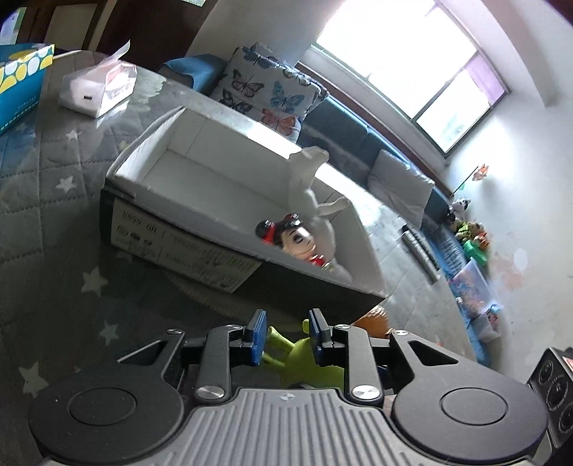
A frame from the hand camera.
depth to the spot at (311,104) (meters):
1.51
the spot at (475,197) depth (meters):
2.14
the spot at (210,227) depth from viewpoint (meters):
0.18
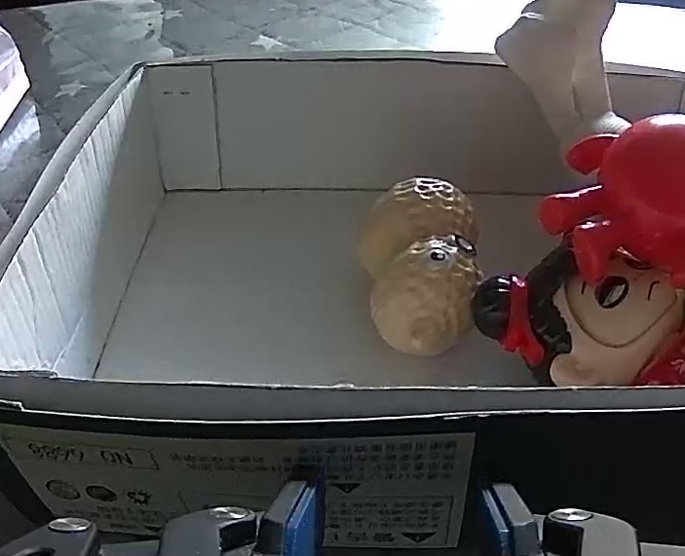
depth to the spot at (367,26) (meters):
0.50
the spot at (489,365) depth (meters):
0.25
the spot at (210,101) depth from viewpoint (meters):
0.31
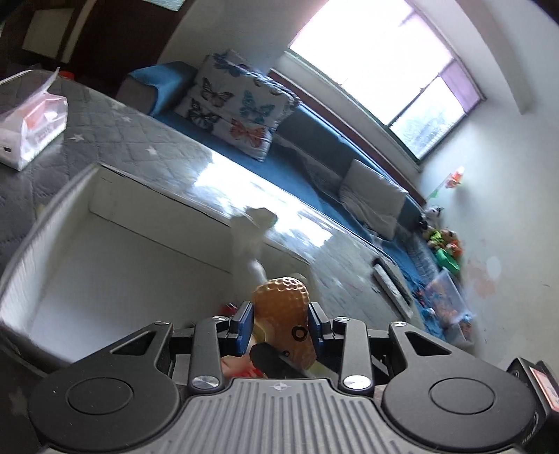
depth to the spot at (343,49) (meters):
1.98
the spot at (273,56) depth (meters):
1.47
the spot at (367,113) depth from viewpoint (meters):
2.32
